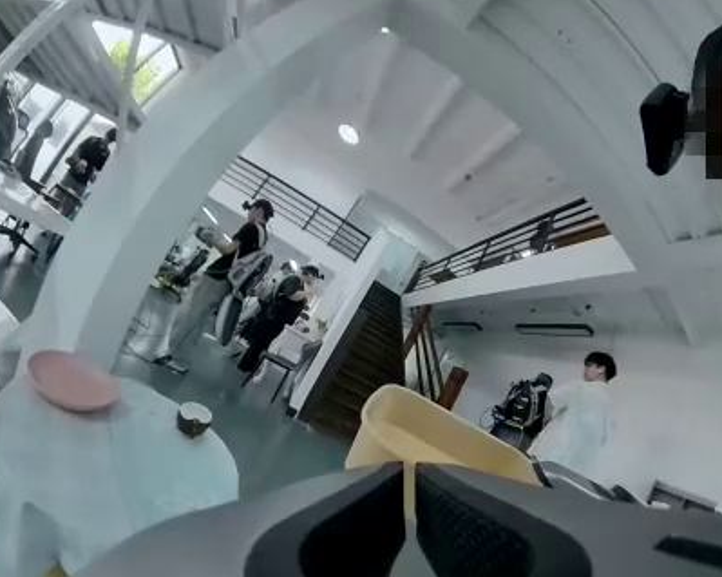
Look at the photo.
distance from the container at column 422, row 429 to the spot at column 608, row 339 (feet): 10.6
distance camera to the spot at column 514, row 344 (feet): 10.9
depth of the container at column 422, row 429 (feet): 0.8
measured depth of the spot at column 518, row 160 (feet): 14.4
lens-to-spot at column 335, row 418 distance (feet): 8.8
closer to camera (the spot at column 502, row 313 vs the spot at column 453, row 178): spot at column 502, row 313
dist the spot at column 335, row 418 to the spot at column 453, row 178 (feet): 17.4
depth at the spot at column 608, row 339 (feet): 7.1
